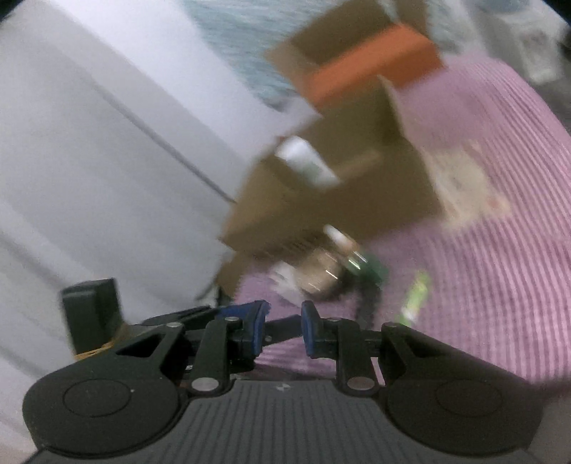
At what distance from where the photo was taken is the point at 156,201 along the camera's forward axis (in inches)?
45.85

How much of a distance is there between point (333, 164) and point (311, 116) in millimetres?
1167

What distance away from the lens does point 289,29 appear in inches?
41.14

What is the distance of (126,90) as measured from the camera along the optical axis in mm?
926

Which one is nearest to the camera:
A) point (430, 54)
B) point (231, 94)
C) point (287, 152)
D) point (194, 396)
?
point (194, 396)

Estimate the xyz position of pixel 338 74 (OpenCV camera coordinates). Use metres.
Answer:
(0.163, -0.498, 0.668)

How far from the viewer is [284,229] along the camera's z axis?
0.333m

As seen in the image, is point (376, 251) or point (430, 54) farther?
point (430, 54)

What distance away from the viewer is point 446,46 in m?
0.881

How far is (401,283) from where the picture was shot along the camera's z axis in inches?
10.33

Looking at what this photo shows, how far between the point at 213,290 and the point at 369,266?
1195 mm

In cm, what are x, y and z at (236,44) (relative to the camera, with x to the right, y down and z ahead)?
(-26.2, -109.6, 116.2)

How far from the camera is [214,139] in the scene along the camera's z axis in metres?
1.095

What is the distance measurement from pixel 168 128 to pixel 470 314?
1293 millimetres

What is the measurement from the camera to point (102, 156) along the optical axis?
0.986m

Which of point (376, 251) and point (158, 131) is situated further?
point (158, 131)

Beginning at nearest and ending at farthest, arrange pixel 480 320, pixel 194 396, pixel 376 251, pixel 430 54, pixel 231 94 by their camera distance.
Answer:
pixel 194 396, pixel 480 320, pixel 376 251, pixel 430 54, pixel 231 94

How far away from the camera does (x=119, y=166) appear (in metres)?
1.041

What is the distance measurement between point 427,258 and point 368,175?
4.30 inches

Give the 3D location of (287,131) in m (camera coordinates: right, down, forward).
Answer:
(0.022, -0.649, 1.479)

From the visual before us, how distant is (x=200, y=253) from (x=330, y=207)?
44.33 inches

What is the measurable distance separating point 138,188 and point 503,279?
1.310 meters

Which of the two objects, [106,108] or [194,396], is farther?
[106,108]
